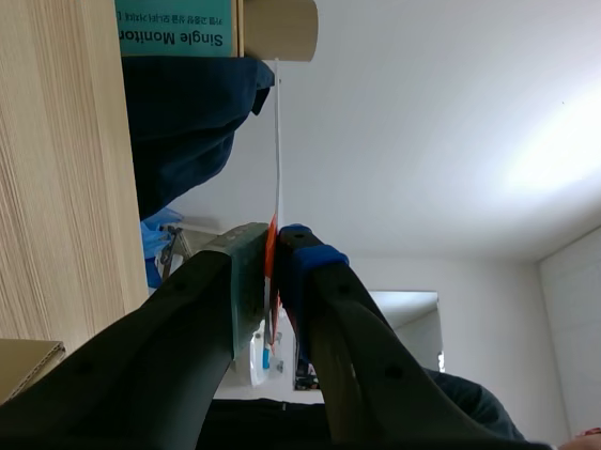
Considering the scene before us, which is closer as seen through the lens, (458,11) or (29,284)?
(29,284)

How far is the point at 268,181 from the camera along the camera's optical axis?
5.992 feet

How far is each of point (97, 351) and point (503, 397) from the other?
279.2cm

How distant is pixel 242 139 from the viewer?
5.088 feet

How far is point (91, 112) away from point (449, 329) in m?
2.525

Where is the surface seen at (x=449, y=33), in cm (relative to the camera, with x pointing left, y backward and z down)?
(-39.4, -108.6, -50.6)

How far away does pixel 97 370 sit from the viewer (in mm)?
63

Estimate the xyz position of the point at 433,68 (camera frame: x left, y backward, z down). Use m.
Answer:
(-0.385, -1.195, -0.452)

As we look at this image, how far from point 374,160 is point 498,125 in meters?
0.464

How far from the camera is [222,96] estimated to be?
520 mm

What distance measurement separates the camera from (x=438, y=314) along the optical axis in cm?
255.7

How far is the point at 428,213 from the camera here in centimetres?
204.3

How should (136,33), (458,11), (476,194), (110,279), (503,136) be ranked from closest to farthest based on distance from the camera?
(110,279) → (136,33) → (458,11) → (503,136) → (476,194)

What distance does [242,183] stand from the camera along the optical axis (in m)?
1.855

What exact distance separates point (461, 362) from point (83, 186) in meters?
2.536

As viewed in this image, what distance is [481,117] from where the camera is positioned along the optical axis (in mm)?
1370

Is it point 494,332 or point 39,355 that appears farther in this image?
point 494,332

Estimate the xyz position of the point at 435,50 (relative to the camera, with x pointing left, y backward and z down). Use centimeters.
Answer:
(-37.4, -113.9, -48.2)

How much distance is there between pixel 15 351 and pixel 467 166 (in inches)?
66.96

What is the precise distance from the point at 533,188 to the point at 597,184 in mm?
251

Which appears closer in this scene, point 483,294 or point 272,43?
point 272,43

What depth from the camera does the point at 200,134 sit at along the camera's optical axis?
553 millimetres

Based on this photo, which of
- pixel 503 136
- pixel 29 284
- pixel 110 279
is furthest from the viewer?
pixel 503 136
